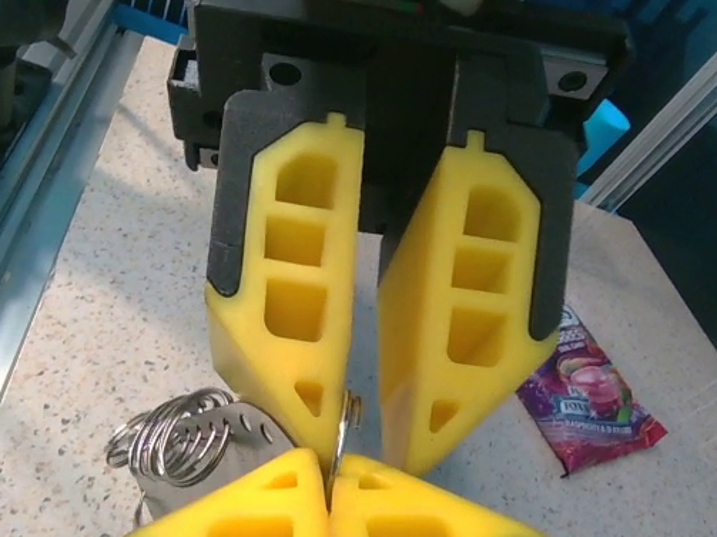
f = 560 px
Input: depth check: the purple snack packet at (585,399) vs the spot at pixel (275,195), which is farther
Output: The purple snack packet at (585,399) sits farther back.
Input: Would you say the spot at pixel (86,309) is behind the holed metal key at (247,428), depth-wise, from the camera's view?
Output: yep
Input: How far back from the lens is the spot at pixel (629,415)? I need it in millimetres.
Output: It's 466mm away.
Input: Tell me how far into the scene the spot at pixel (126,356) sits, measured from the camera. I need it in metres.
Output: 0.318m or so.
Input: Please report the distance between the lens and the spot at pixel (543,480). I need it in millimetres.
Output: About 407mm from the camera.
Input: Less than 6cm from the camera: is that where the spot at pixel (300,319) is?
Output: nope
